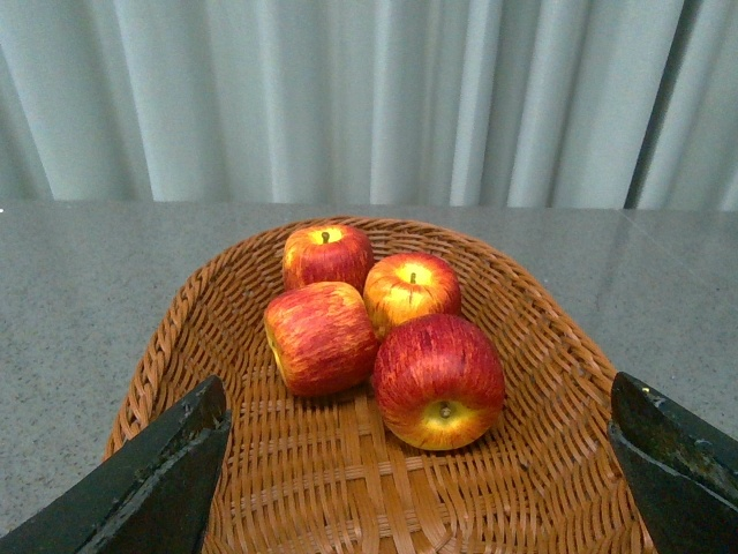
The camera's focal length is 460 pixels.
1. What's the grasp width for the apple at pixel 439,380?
6.5 cm
